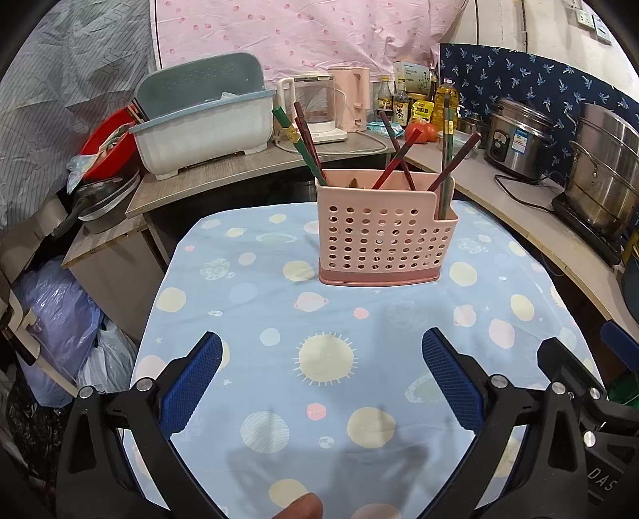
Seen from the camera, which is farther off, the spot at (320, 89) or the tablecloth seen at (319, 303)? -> I'd go with the spot at (320, 89).
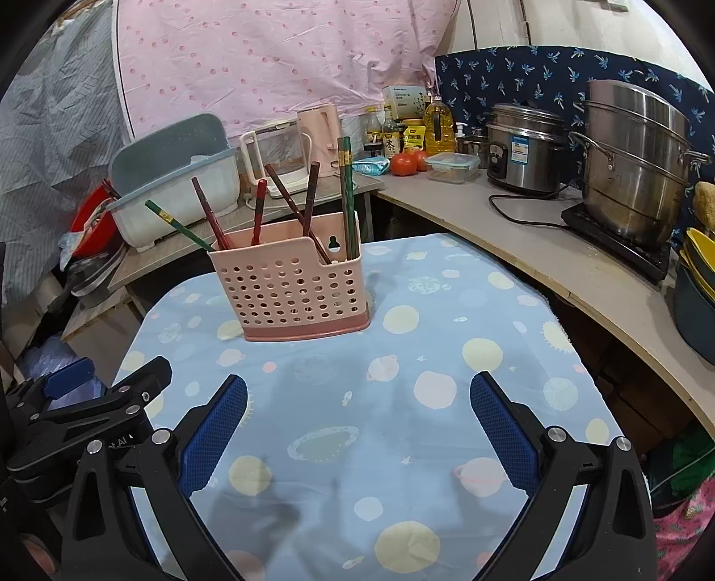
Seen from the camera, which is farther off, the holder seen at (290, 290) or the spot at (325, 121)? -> I'd go with the spot at (325, 121).
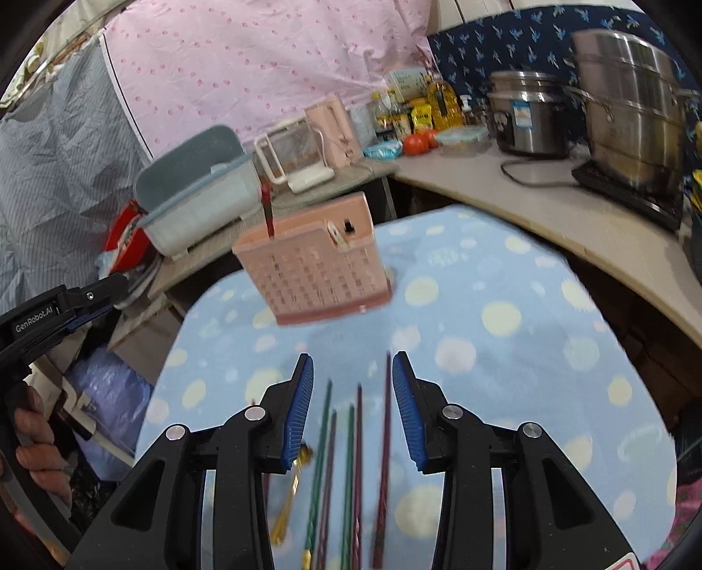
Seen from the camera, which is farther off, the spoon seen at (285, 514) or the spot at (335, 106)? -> I'd go with the spot at (335, 106).
